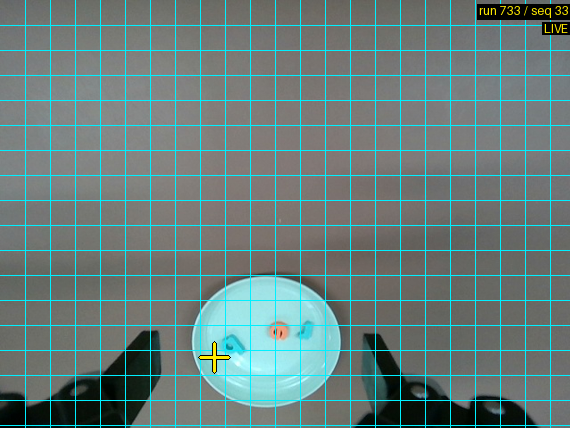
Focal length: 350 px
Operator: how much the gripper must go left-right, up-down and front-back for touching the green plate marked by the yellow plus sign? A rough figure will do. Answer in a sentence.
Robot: To land the fingertips on the green plate marked by the yellow plus sign, translate the gripper 9cm left, 18cm down and 30cm forward.
